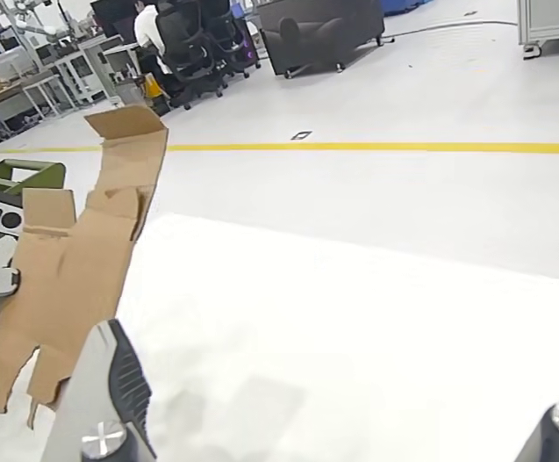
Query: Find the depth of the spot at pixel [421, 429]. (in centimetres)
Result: 32.8 centimetres.
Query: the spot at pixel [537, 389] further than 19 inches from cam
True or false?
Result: False
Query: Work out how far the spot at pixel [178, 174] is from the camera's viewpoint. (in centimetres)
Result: The spot at pixel [178, 174] sits about 332.5 centimetres away.
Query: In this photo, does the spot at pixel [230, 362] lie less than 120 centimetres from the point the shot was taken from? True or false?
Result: True
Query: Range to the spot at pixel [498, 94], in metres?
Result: Depth: 2.495 metres.
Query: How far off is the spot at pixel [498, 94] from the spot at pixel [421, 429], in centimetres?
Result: Roughly 265.5 centimetres.
